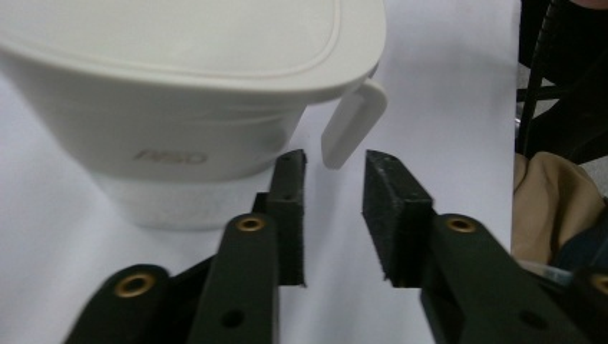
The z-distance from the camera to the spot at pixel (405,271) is 80 mm.
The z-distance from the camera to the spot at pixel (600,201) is 261 mm.
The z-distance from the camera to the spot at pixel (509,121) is 256 mm.
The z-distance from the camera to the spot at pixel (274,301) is 53 mm.
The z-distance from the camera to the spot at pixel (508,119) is 256 mm.
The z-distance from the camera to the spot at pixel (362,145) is 203 mm.
